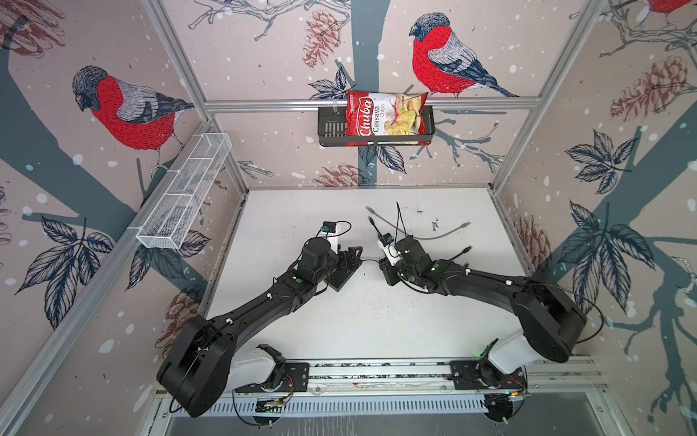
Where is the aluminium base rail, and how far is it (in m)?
(420, 378), 0.754 m
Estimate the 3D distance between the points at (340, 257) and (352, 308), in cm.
23.3
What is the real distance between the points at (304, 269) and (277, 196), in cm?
66.6
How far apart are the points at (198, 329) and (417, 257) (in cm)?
49.6
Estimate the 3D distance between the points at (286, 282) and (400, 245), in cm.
30.8
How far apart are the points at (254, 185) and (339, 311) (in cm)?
75.6
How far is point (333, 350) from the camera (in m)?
0.80
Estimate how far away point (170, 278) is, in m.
0.80
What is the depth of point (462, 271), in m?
0.60
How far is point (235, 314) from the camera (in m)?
0.48
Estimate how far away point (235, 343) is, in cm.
42.5
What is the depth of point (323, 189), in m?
1.30
